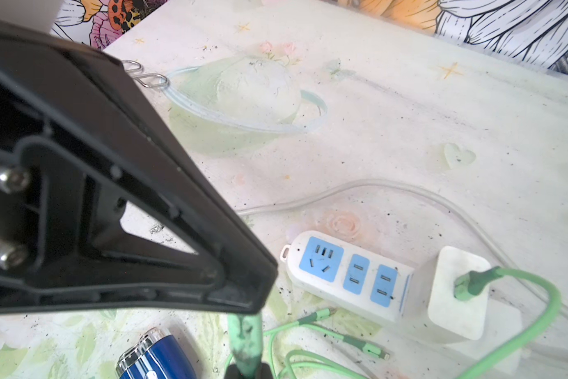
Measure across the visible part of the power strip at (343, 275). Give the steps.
Actual size ~ 5.4 cm
Opposite edges: (333, 301), (356, 246)
Size in the image = sqrt((356 - 333)**2 + (301 - 246)**2) = 60 px
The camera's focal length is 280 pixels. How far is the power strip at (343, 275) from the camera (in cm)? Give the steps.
Depth = focal length * actual size / size in the image = 280 * 5.4 / 60 = 25.2 cm
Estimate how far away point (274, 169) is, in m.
0.351
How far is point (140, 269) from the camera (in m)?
0.083
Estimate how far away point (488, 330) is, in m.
0.217
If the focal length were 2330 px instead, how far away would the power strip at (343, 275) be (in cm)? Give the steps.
Depth = focal length * actual size / size in the image = 2330 * 5.4 / 60 = 209.7 cm
